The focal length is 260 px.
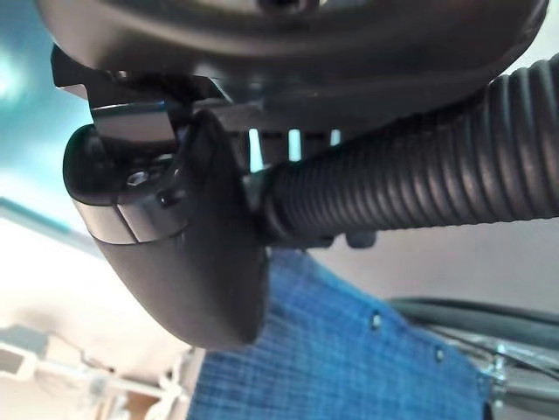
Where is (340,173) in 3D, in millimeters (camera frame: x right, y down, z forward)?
(16, -12, 69)

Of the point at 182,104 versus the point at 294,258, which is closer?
the point at 182,104

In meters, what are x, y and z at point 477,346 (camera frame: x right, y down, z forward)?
(0.269, 0.173, 0.356)

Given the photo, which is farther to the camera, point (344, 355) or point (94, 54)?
point (344, 355)

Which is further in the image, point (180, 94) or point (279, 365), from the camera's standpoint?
point (279, 365)

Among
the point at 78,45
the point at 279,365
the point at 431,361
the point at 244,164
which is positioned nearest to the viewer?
the point at 78,45

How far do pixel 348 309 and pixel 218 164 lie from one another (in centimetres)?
17.0

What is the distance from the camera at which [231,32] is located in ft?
0.138

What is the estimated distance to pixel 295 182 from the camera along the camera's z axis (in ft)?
0.252

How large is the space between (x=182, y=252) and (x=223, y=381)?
0.116 m

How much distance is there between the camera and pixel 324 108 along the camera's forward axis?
6.1 centimetres

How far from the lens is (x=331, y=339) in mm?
184

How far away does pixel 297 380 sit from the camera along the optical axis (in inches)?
6.37

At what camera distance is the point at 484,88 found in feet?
0.172

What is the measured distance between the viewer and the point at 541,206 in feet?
0.170

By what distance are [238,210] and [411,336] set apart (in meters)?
0.235

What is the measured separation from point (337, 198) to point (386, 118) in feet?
0.072

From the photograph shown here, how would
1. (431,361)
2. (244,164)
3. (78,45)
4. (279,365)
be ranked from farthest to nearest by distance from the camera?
1. (431,361)
2. (279,365)
3. (244,164)
4. (78,45)

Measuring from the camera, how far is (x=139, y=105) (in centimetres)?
5.3

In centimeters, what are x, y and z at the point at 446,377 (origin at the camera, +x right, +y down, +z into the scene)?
(16.7, 15.8, 26.1)

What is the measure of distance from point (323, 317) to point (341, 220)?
130 millimetres

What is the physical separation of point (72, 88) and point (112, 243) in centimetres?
3.4

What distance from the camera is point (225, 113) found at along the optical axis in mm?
70
